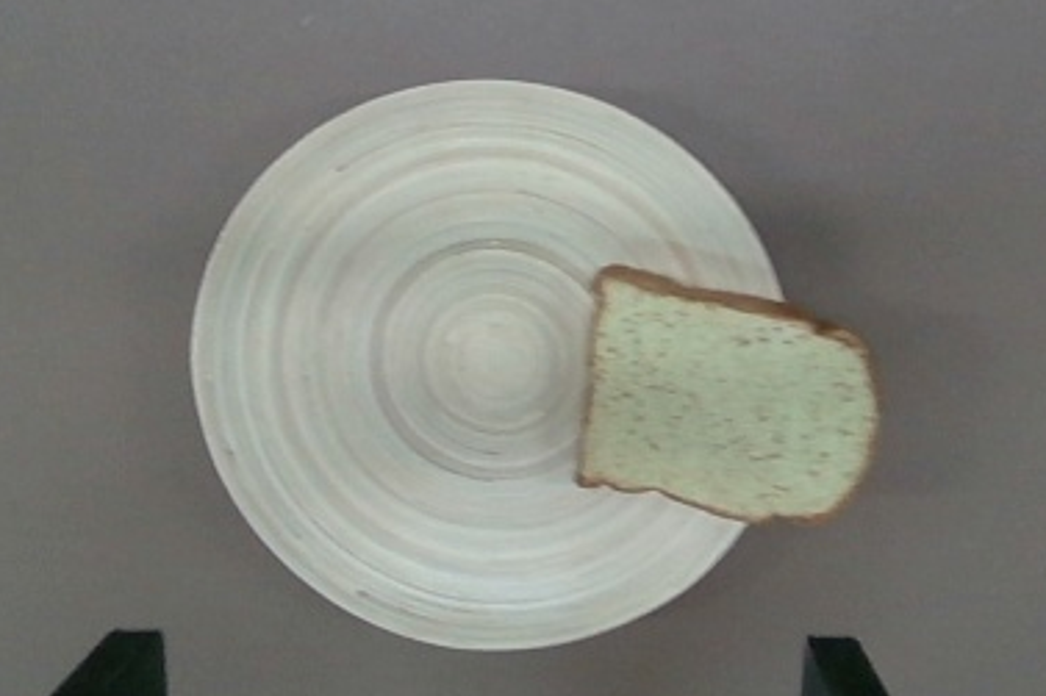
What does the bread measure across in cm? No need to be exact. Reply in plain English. It measures about 14 centimetres.
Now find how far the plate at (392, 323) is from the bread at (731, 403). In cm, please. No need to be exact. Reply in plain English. Roughly 18 centimetres in a straight line.
